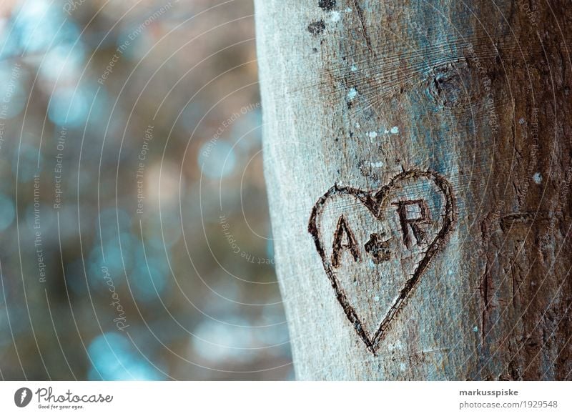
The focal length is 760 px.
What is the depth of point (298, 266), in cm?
67.0
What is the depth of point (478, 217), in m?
0.605
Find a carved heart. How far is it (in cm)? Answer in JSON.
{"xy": [381, 244], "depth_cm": 61.3}
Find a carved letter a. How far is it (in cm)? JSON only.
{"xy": [341, 244], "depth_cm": 62.8}
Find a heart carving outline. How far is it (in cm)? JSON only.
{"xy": [377, 211], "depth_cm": 61.3}
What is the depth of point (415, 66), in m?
0.616
